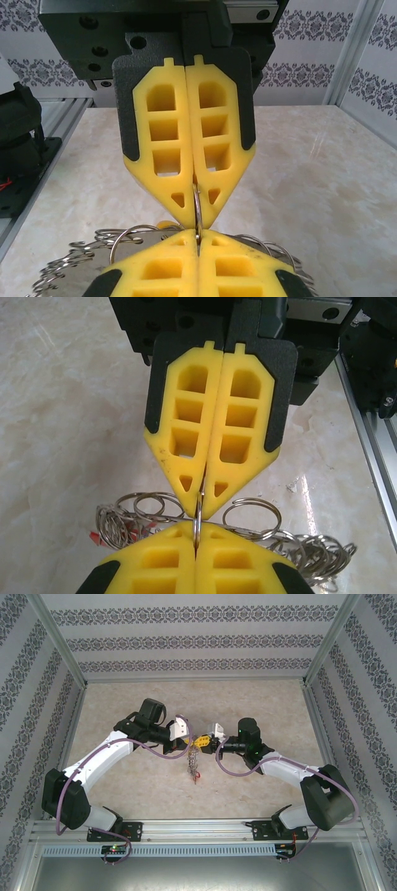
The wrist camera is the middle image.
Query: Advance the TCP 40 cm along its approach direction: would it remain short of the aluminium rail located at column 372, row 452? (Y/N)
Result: N
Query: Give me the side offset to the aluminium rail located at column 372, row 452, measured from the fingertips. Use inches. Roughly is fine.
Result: 9 in to the right
